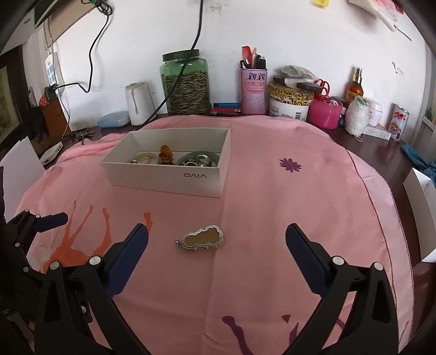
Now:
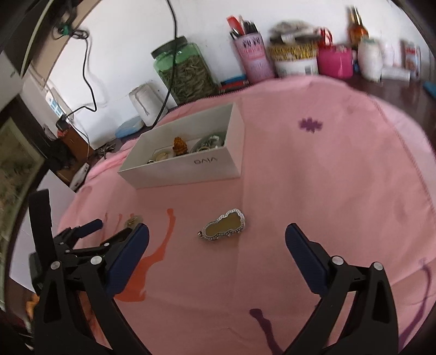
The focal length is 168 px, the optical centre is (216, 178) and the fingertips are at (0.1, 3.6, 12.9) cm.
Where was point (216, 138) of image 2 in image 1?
[205, 157]
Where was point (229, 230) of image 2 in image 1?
[208, 243]
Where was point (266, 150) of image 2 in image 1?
[248, 179]
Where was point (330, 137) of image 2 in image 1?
[306, 179]
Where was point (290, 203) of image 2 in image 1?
[265, 229]
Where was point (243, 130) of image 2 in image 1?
[229, 155]
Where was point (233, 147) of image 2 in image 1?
[222, 170]
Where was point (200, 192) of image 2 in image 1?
[180, 203]
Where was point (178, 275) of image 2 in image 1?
[151, 279]
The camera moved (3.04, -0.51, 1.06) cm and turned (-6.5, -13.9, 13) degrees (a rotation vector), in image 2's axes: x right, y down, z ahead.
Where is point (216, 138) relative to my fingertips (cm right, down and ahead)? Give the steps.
In image 1: (205, 157)
Lens distortion: small
With the camera's turn undone = (205, 157) rotated by (6.5, 13.9, -13) degrees = (239, 135)
Shift in x = 239 - 216 = 23 px
Pixels from centre = 239 - 216 = 23 px
Depth = (focal length · move right - pixels from centre · move ahead) / shift = (168 · 3.04 - 23 · 1.06) / 23 = (510.72 - 24.38) / 23 = 486.34 / 23 = 21.1 cm
Right of the camera ≈ 0.0 cm
Down from the camera ≈ -5.2 cm
From the fingertips = (right, down, depth) - fingertips = (0.0, -5.2, 21.1) - (0.1, 3.6, 12.9) = (-0.1, -8.8, 8.2) cm
Between the fingers? no
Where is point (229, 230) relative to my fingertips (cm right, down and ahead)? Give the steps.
In image 1: (208, 243)
Lens distortion: small
With the camera's turn undone = (208, 243) rotated by (6.5, 13.9, -13) degrees = (261, 219)
Shift in x = 261 - 229 = 32 px
Pixels from centre = 261 - 216 = 45 px
Depth = (focal length · move right - pixels from centre · move ahead) / shift = (168 · 3.04 - 45 · 1.06) / 32 = (510.72 - 47.7) / 32 = 463.02 / 32 = 14.5 cm
Right of the camera = (x - centre x) · depth / focal length = (229 - 216) · 14.5 / 168 = 1.1 cm
Down from the camera = (y - centre y) · depth / focal length = (230 - 178) · 14.5 / 168 = 4.5 cm
From the fingertips = (right, down, depth) - fingertips = (1.1, 4.5, 14.5) - (0.1, 3.6, 12.9) = (1.0, 0.9, 1.6) cm
Between the fingers? maybe
